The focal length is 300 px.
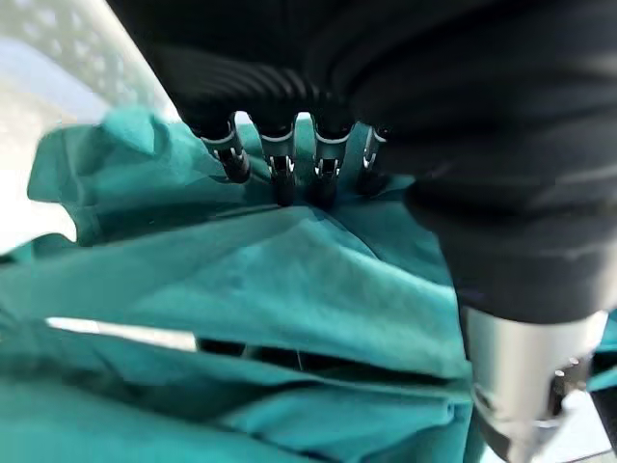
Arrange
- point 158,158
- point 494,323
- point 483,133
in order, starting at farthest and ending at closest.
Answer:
point 158,158, point 494,323, point 483,133

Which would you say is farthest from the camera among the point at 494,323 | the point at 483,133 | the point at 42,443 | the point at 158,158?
the point at 158,158

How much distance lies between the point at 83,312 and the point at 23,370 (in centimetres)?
3.0

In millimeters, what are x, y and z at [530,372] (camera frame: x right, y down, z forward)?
(51, 29, 71)

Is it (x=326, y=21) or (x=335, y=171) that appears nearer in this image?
(x=326, y=21)

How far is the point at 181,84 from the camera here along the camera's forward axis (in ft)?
0.251

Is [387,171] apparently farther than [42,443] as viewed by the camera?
No

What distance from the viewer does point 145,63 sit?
0.199 metres

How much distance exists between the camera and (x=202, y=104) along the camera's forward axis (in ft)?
0.284

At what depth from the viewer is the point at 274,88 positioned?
7.7cm

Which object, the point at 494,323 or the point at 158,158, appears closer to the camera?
the point at 494,323

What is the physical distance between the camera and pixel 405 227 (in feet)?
0.480

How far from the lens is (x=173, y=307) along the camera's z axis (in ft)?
0.408

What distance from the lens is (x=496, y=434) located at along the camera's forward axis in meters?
0.082

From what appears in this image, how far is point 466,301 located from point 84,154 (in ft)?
0.593

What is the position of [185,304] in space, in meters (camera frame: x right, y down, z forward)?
(-0.053, 0.023, 0.124)

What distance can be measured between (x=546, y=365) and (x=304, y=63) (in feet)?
0.279

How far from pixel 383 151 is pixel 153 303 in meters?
0.111

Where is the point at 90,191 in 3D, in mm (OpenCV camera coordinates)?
(-110, -28, 148)

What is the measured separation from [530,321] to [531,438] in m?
0.041

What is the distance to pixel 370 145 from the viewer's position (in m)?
0.122

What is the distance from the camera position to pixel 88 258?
0.424 ft

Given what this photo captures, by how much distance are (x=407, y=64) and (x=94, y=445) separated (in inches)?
5.88
